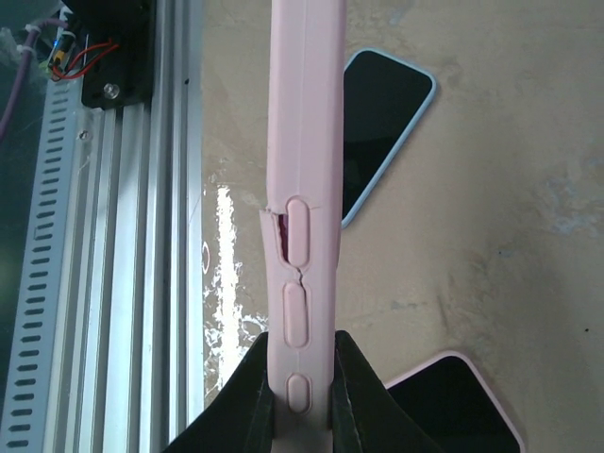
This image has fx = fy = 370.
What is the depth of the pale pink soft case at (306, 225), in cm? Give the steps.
Real span: about 1.3 cm
Edge pixels: (261, 224), (340, 227)
Span in the image = sqrt((340 - 261)^2 + (227 - 224)^2) = 79 px
Distance from the camera = focal length * real span / span in the image = 370 * 1.3 / 79 = 6.1 cm
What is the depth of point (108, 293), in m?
0.307
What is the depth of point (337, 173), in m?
0.062
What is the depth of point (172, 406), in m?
0.275
